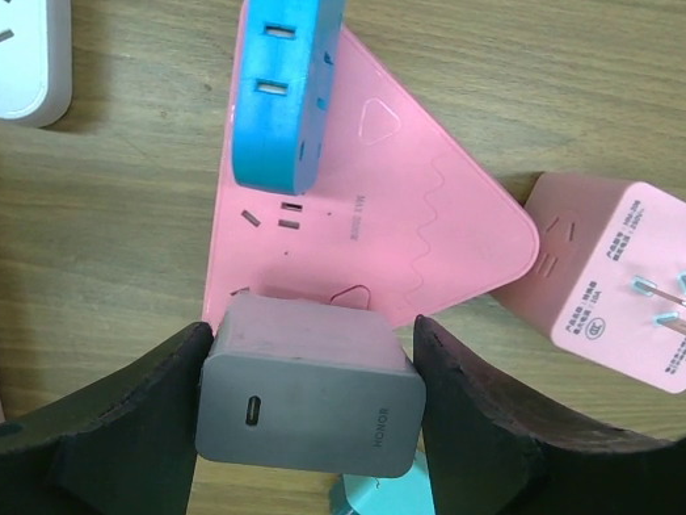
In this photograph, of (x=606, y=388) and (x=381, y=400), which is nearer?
(x=381, y=400)

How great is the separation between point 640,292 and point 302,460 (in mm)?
125

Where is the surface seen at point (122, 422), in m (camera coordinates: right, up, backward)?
(-0.038, -0.028, -0.087)

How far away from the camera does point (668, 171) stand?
0.749 ft

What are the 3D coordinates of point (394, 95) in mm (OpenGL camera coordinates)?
(17, 53, -172)

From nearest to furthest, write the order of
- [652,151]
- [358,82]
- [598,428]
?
1. [598,428]
2. [358,82]
3. [652,151]

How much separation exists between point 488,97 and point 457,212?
2.62 inches

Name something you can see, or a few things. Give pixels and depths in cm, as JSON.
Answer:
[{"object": "blue adapter", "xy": [290, 66], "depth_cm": 12.1}, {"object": "pink triangular strip", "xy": [421, 223], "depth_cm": 18.0}, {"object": "grey plug", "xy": [310, 394], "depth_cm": 12.2}]

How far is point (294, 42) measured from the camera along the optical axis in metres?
0.120

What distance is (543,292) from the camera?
185 mm

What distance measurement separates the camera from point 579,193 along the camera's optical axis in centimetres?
18.7

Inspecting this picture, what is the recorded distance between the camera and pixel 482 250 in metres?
0.179

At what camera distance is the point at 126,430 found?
89mm

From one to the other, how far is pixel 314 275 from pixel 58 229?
0.113 m

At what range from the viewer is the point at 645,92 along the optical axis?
221mm

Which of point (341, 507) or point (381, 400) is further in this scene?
point (341, 507)

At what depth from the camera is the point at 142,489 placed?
0.096 metres

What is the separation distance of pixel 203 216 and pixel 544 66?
0.506 feet
